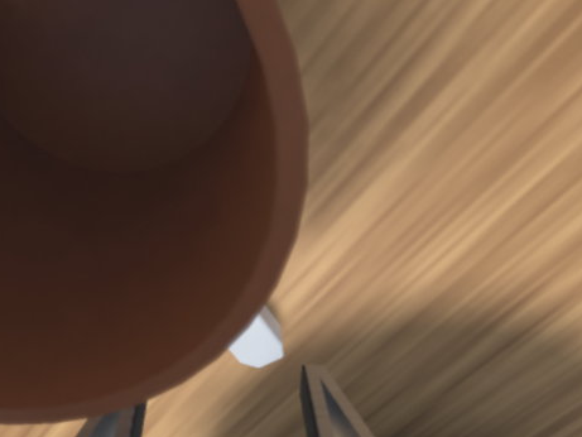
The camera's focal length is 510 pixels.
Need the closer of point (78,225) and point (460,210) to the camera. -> point (78,225)
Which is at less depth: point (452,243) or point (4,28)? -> point (4,28)
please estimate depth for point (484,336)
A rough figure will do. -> ~7 inches
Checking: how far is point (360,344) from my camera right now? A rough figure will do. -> ~7 inches
